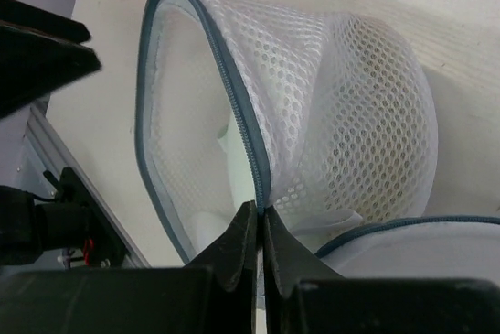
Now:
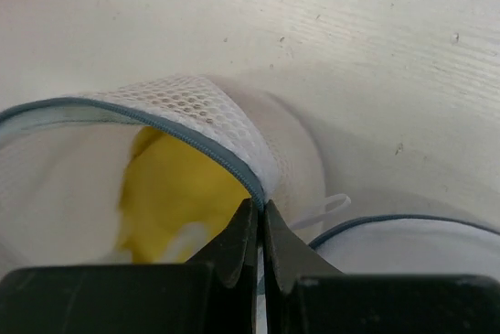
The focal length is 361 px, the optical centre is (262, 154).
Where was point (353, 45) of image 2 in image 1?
[474, 98]
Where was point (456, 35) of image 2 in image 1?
out of view
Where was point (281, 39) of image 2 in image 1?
hidden
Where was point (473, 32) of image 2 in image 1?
out of view
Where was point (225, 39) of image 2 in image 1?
hidden
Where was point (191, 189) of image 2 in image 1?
hidden
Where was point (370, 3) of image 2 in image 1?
out of view
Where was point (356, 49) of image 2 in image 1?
[475, 103]
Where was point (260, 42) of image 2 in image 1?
hidden
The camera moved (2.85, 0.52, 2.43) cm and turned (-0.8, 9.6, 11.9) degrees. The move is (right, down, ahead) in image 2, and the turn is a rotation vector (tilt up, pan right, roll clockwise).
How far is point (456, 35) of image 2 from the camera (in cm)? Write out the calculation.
In image 1: out of view, so can't triangulate
Estimated depth ≈ 18.8 cm
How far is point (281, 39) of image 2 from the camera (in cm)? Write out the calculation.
In image 1: hidden, so can't triangulate
Estimated depth ≈ 23.5 cm
